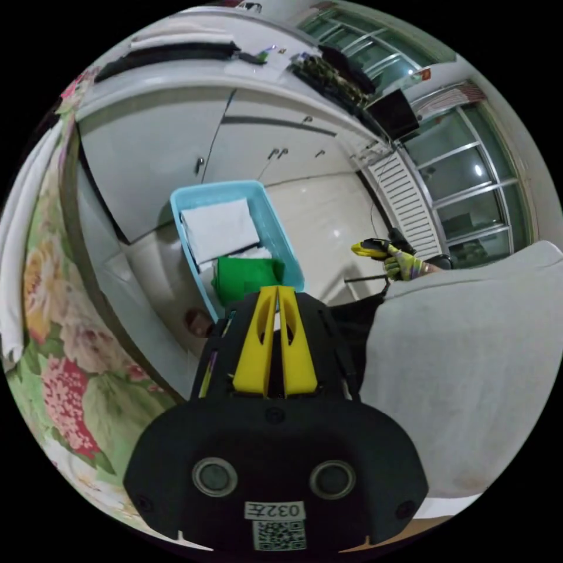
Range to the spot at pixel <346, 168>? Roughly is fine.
1.5 m.

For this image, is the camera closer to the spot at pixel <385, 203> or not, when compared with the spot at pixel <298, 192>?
Nope.

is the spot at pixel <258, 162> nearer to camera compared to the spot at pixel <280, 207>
Yep.

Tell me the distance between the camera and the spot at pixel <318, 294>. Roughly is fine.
1.2 m.

